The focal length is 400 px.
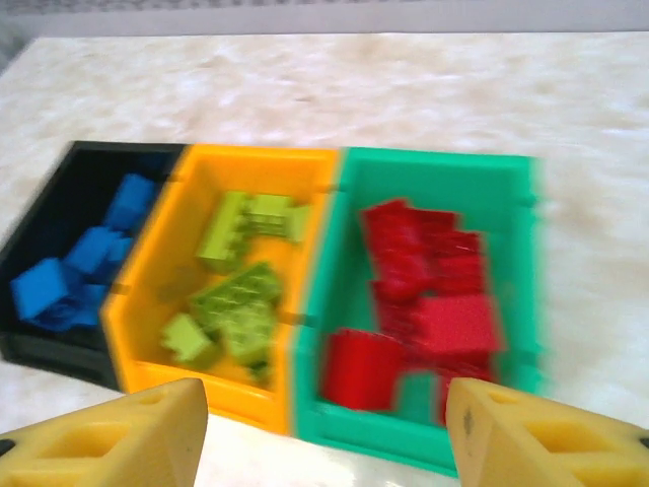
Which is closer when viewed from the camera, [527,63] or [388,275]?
[388,275]

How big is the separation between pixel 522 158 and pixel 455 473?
0.599 ft

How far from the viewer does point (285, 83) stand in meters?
0.444

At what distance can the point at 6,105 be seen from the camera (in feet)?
1.795

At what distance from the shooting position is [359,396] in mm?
216

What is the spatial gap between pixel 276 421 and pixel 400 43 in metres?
0.402

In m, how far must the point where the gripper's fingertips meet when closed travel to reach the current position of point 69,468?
0.052

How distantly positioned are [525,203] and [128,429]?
8.82 inches

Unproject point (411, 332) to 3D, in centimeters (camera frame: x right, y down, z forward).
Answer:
(5.4, 5.3, 25.0)

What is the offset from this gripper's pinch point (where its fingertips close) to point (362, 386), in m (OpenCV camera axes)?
(0.020, 0.040, 0.125)

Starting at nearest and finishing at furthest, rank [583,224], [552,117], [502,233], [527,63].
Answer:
[502,233], [583,224], [552,117], [527,63]

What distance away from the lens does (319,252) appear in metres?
0.235

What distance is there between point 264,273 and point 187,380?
0.729 feet

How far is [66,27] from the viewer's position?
59.2 cm

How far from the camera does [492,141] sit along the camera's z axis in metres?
0.348

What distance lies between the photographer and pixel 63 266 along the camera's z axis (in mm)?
298

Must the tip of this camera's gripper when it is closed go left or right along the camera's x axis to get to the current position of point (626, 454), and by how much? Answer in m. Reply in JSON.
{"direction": "right", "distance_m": 0.045}

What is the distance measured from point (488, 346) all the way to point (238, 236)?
7.82 inches

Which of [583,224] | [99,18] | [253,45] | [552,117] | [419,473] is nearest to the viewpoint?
[419,473]

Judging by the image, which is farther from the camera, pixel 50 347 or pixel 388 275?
pixel 50 347

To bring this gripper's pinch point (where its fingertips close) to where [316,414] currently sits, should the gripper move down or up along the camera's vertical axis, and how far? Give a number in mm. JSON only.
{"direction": "down", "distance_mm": 57}

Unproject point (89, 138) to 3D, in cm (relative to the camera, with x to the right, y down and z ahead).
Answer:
(-27.9, -13.0, 47.0)

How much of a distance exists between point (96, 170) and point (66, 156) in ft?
0.091

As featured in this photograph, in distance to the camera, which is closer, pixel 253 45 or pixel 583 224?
pixel 583 224

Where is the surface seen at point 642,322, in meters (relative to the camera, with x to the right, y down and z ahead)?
(0.204, 0.048, 0.254)

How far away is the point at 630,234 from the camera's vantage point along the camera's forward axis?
283mm

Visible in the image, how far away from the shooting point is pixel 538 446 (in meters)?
0.061
